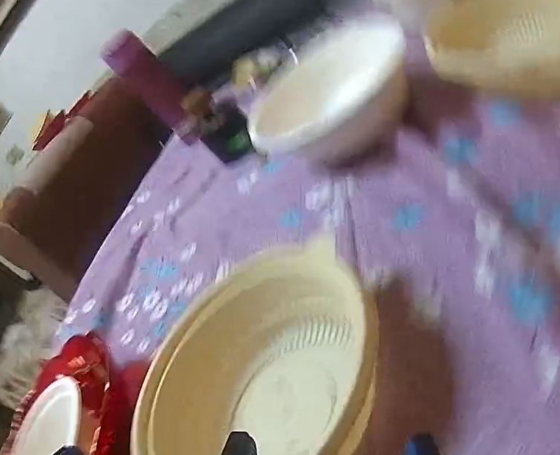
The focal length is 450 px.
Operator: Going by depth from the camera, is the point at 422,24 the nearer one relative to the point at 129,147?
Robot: Yes
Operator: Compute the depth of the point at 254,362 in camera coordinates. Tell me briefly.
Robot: Along the camera's viewing axis, the point at 254,362 is 9.3 in out.
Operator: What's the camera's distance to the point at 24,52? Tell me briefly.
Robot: The point at 24,52 lies at roughly 76.8 in from the camera.
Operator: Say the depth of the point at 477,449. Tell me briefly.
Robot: The point at 477,449 is at a depth of 5.7 in.
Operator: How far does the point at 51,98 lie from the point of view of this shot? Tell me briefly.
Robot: The z-distance from the camera to the point at 51,98 is 84.4 in.
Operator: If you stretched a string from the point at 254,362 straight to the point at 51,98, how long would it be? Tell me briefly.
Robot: The Euclidean distance from the point at 254,362 to the point at 51,98 measures 94.3 in.
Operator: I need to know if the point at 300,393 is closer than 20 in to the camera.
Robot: Yes
